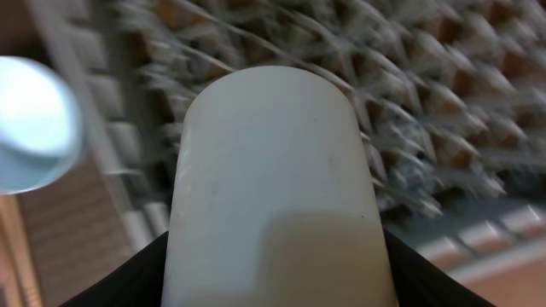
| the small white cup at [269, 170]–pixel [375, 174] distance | 24.7 cm |
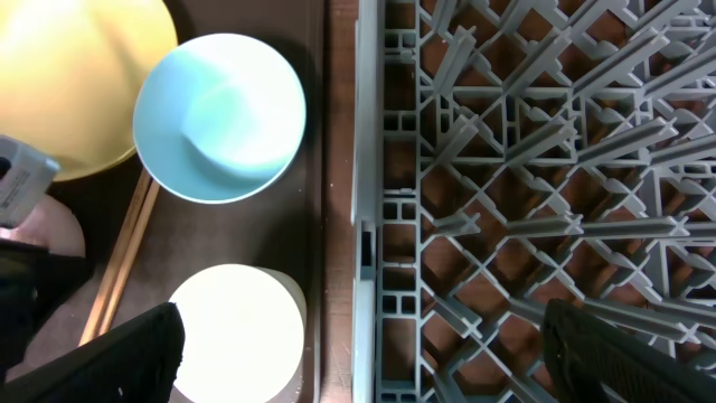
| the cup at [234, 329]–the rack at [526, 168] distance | 23.1 cm |
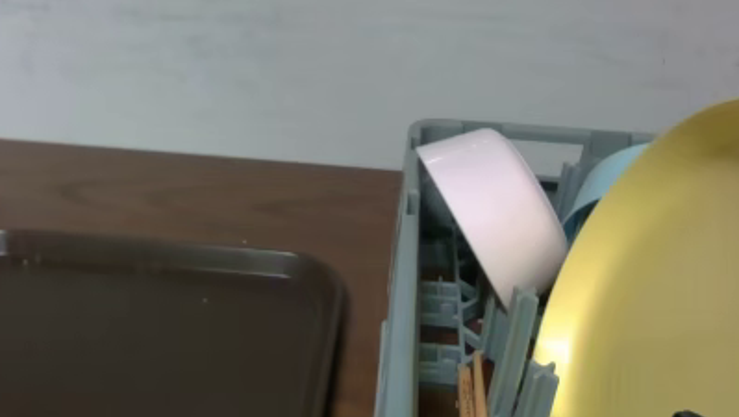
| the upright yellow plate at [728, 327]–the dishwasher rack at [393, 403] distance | 12.8 cm |
